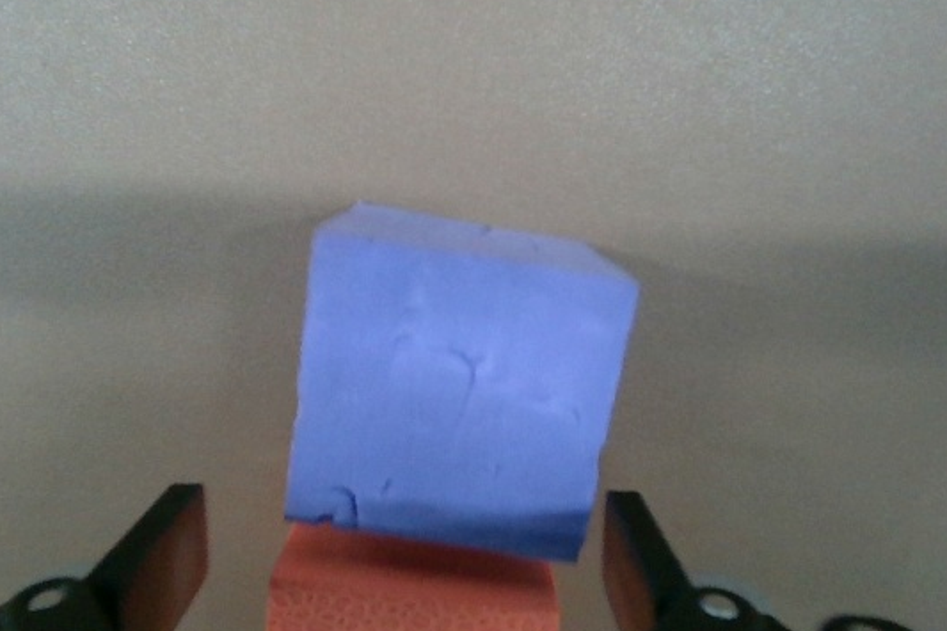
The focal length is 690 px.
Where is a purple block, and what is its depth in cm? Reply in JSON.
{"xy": [461, 372], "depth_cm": 12.9}
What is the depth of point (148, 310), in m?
0.189
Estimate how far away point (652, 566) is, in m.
0.118
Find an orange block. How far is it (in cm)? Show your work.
Position in the image: (409, 624)
Endpoints: (267, 604), (558, 604)
Size in pixels = 558 - 267 = 291 px
Physical size ≈ 5.7 cm
Distance from the camera = focal length · physical size / size in pixels = 690 · 5.7 / 291 = 13.5 cm
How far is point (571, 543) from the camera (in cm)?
13.3
